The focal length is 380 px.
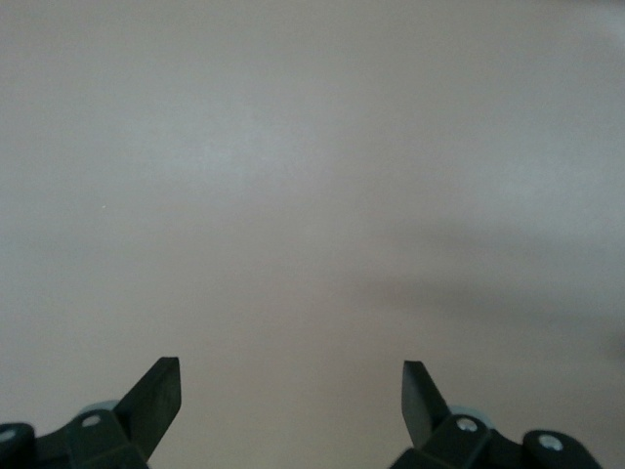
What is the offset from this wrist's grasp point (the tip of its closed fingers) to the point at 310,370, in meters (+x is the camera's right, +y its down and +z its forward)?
(0.001, 0.167, 0.491)

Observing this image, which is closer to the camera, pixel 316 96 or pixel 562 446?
pixel 562 446

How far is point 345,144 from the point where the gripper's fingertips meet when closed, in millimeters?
489

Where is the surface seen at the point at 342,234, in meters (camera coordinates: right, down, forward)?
(0.044, -0.006, 0.621)

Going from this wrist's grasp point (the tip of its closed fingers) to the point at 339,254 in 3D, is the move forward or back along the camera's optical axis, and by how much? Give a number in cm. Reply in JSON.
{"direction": "forward", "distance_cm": 46.1}

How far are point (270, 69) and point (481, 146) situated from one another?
1.153 ft

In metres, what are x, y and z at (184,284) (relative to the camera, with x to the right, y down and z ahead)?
(-0.226, 0.080, 0.650)

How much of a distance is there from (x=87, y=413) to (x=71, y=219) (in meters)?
0.655

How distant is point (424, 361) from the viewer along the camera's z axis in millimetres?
639

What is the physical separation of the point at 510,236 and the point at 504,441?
0.563 meters

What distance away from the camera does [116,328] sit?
0.670 metres

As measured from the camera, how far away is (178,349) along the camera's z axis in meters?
0.667

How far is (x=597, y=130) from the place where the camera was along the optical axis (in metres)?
0.573

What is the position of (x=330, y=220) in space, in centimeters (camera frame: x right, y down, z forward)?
(2.5, -3.0, 61.9)

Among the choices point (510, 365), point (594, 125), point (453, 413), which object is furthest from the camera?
point (510, 365)

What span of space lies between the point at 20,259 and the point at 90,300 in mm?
143

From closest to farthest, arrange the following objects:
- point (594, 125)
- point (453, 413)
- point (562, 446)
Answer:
1. point (562, 446)
2. point (453, 413)
3. point (594, 125)

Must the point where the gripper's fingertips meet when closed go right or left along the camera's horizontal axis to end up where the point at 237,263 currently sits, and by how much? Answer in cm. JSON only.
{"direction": "left", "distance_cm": 12.1}

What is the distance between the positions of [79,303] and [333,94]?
0.569m

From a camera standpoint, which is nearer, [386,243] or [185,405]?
[386,243]

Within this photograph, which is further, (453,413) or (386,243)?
(386,243)

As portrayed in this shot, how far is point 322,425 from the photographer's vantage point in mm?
667

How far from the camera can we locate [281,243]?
629mm

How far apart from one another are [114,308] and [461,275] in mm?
599

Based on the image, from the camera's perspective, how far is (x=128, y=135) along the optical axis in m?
0.623

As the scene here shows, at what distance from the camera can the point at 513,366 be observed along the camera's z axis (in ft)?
2.066

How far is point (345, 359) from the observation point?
0.648 m
